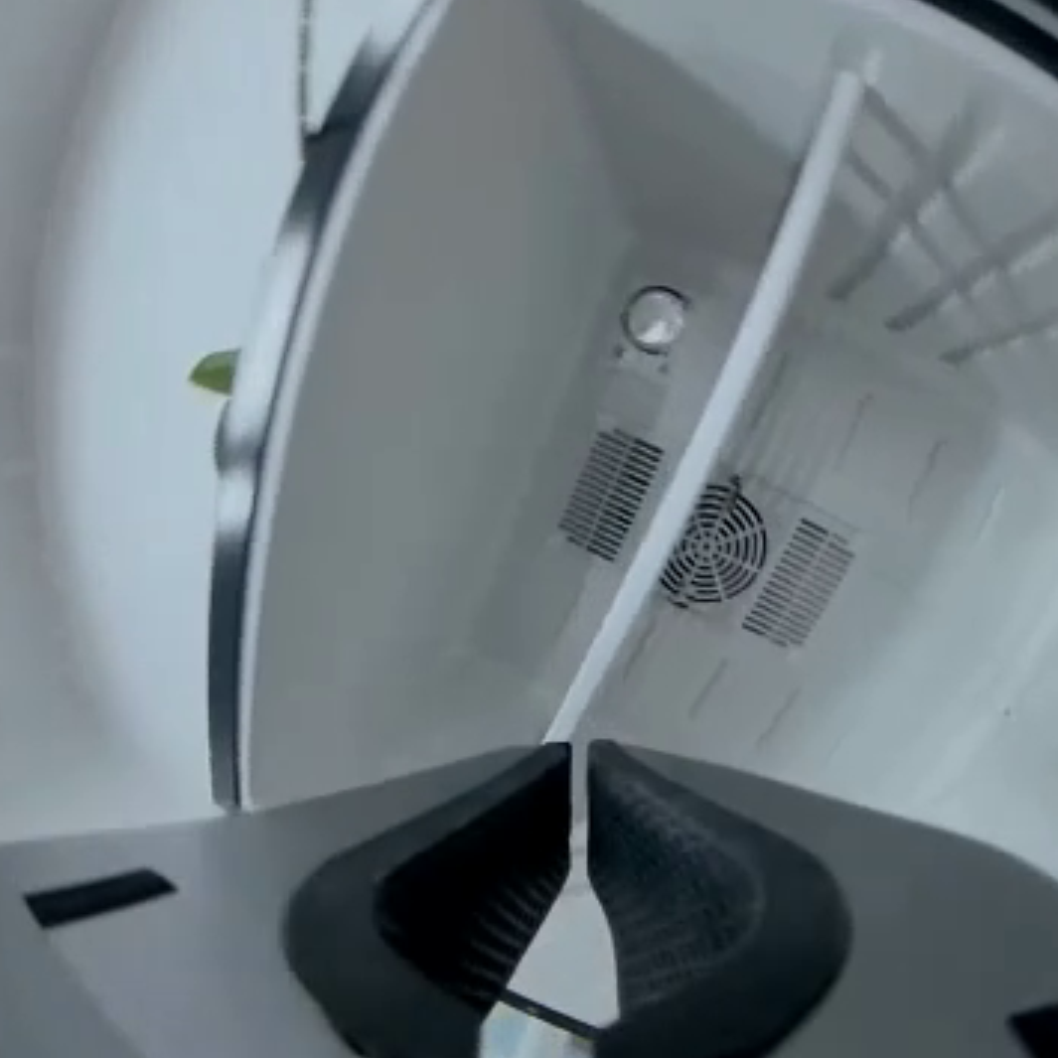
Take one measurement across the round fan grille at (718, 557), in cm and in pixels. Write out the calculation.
True size ≈ 8.0 cm
Opposite edges: (698, 602), (746, 500)
Apparent size = sqrt((746 - 698)^2 + (602 - 500)^2) = 113 px
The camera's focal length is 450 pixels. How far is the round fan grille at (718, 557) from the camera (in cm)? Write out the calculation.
Depth = focal length * true size / apparent size = 450 * 8.0 / 113 = 31.9 cm
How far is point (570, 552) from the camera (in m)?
0.310
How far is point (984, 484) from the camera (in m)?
0.249
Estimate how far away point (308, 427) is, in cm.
12.3
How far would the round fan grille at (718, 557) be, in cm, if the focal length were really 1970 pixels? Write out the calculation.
Depth = focal length * true size / apparent size = 1970 * 8.0 / 113 = 139.5 cm
